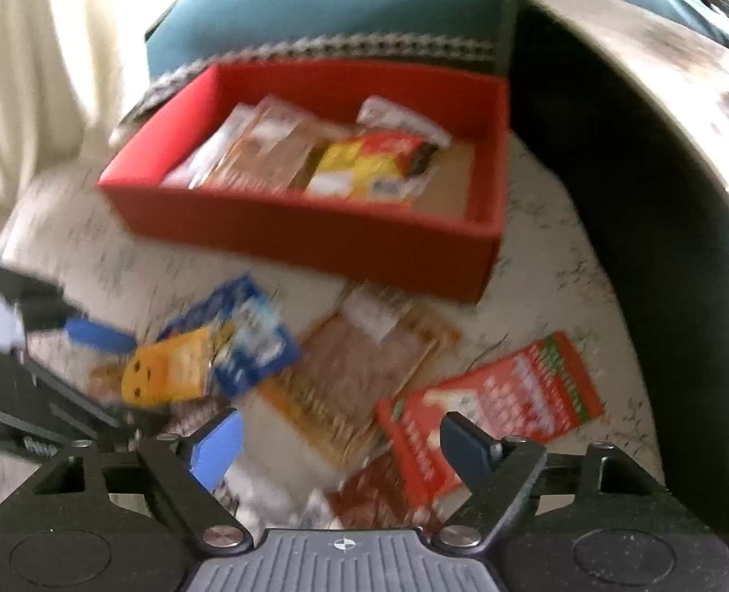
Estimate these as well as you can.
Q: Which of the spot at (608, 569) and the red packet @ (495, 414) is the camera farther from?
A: the red packet @ (495, 414)
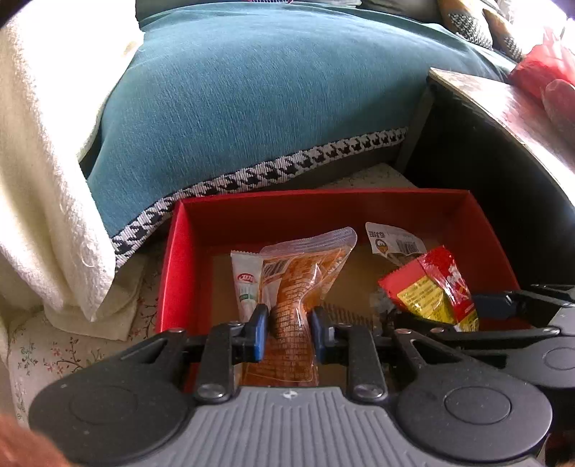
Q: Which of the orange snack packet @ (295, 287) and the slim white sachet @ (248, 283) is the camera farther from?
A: the slim white sachet
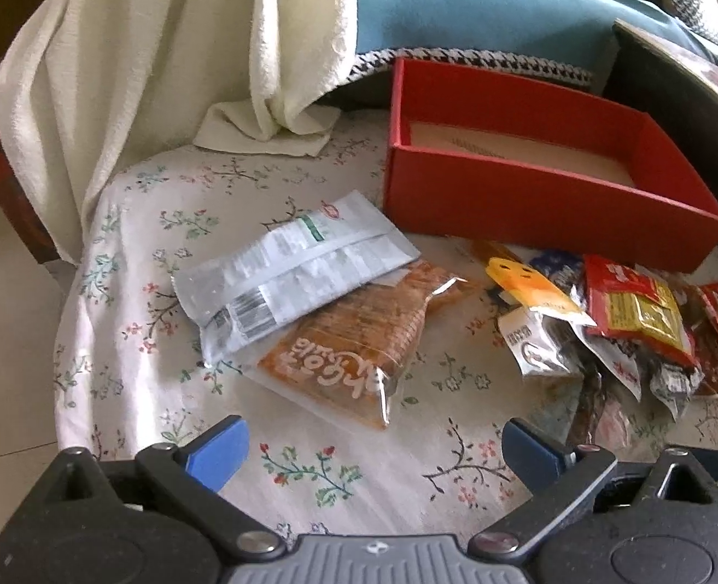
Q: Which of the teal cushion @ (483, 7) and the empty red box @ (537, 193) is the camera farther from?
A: the teal cushion
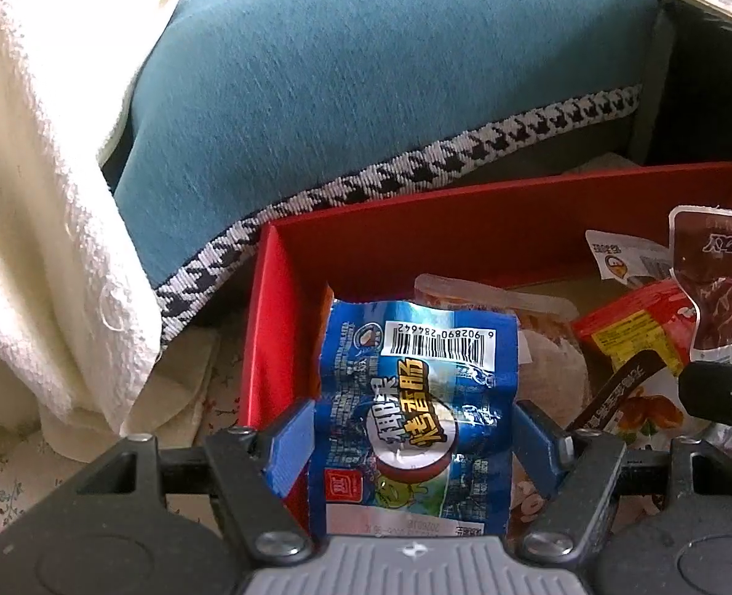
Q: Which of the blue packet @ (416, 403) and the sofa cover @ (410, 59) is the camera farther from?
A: the sofa cover
